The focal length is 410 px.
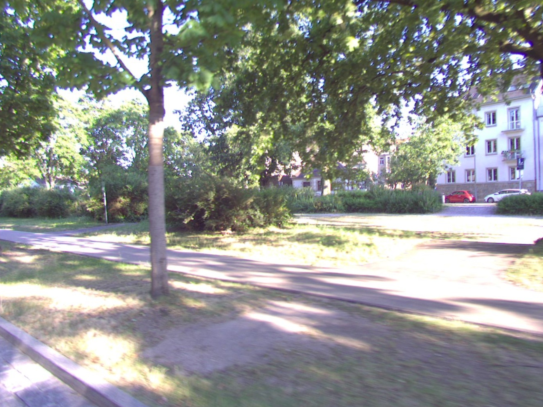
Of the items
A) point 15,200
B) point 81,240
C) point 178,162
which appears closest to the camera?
point 81,240

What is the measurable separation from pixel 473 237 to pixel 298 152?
7252mm

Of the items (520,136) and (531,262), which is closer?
(531,262)

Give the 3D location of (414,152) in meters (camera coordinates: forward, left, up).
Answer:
(34.44, -12.29, 4.28)

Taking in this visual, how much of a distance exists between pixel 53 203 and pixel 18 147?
1748cm

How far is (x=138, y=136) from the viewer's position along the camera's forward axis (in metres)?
77.4

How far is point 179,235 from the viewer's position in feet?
44.9

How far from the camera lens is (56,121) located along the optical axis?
11.7 meters

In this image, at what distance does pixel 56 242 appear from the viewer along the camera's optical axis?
13.9 metres

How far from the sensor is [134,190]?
20.2 meters

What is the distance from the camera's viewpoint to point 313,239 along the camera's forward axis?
1022 centimetres

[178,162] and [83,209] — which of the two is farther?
[178,162]

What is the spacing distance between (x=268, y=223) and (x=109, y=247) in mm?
4646

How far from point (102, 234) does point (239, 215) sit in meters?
7.32

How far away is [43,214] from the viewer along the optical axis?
88.5 feet

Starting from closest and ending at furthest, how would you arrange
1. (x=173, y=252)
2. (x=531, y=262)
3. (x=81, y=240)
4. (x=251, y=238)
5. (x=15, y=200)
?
(x=531, y=262) < (x=173, y=252) < (x=251, y=238) < (x=81, y=240) < (x=15, y=200)

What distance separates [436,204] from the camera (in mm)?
27573

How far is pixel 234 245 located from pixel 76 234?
10.1 meters

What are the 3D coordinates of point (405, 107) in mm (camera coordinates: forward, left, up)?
(13765, -4603, 3212)

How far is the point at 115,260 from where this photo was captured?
9.24 m

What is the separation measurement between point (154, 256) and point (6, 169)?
85.8 metres

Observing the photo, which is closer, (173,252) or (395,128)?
(173,252)

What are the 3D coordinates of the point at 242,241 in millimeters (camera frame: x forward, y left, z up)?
(10957, 753, -990)
